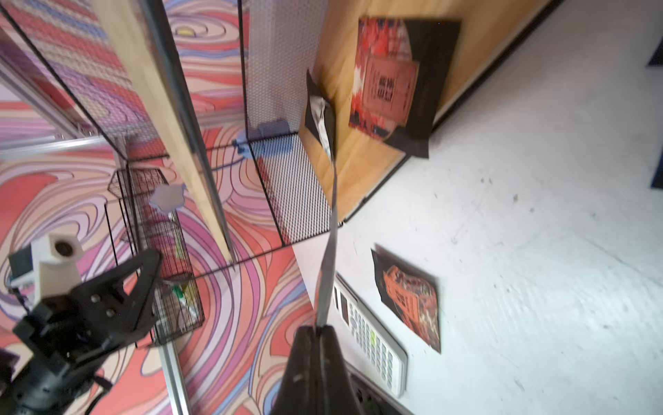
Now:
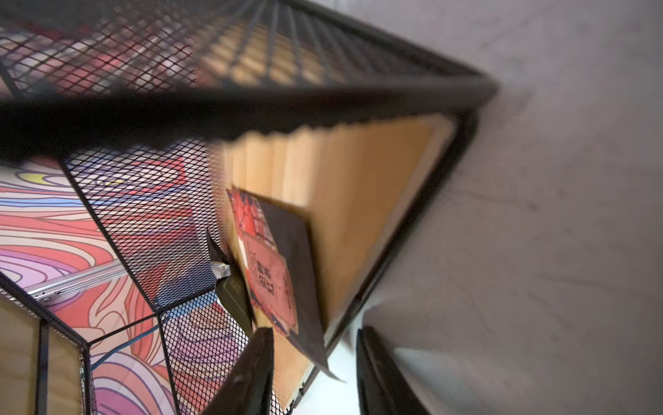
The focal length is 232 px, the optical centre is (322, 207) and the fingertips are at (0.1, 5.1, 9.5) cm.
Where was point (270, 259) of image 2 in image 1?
[399, 70]
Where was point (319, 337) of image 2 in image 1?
[429, 120]
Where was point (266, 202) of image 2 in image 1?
[414, 19]
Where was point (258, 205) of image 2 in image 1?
[401, 25]
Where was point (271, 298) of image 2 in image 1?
[384, 105]
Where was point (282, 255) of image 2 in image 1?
[417, 61]
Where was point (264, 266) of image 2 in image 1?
[389, 78]
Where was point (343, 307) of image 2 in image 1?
[459, 91]
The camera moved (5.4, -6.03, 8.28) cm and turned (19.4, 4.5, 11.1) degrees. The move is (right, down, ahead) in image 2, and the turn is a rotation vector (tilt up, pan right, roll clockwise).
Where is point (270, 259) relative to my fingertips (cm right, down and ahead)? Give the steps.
Same point in image 1: (399, 70)
Lens distortion: small, but non-square pixels can throw off triangulation
Estimated depth ≈ 10.7 cm
Right of the camera ≈ -2.4 cm
Down from the camera ≈ 2.2 cm
Offset = (right, down, depth) − fingertips = (-2.4, 2.2, 10.7) − (0.1, 5.1, 9.5) = (-2.5, -2.9, 1.2) cm
Would the fingertips close on that exact spot? no
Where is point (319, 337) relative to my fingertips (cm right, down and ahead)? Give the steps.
Same point in image 1: (429, 120)
Lens distortion: small, but non-square pixels can throw off triangulation
Estimated depth ≈ 9.3 cm
Right of the camera ≈ -0.1 cm
Down from the camera ≈ 4.8 cm
Offset = (right, down, depth) − fingertips = (-0.1, 4.8, 9.3) − (0.1, 5.1, 9.5) = (-0.2, -0.3, -0.2) cm
Would the fingertips close on that exact spot? yes
